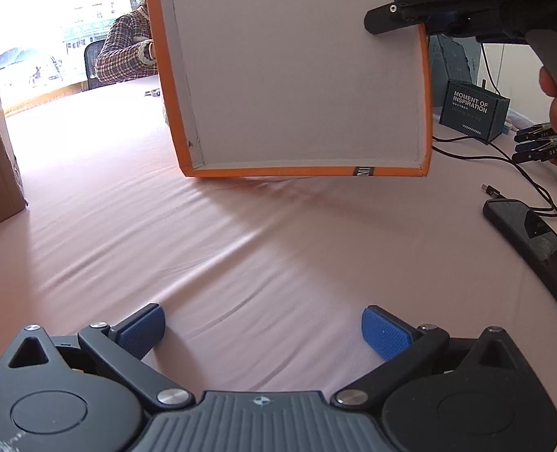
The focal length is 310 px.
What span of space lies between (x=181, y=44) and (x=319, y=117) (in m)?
0.135

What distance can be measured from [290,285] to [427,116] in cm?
17.1

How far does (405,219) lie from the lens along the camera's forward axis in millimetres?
244

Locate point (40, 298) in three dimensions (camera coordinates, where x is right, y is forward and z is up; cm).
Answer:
(-15.1, 14.7, -4.5)

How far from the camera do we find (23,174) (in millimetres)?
285

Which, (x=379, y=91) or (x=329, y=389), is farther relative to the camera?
(x=379, y=91)

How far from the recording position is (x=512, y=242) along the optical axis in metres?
0.226

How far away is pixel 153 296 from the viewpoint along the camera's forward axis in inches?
6.39

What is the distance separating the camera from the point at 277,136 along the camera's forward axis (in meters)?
0.248

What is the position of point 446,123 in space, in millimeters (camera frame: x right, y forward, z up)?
(344, 529, 209)

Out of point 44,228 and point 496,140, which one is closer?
point 44,228

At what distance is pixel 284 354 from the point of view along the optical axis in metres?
0.140

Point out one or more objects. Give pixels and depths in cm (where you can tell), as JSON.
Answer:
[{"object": "pink tablecloth", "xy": [221, 247], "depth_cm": 20.1}, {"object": "dark blue box", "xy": [474, 110], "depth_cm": 47.2}, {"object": "black tray", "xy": [543, 251]}, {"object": "orange box lid", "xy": [302, 76], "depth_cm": 22.1}]

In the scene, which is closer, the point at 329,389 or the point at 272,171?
the point at 329,389

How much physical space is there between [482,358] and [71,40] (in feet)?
12.725

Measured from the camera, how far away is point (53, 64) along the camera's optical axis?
229.5cm

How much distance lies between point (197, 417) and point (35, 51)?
379.0 centimetres

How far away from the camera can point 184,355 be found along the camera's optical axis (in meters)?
0.134
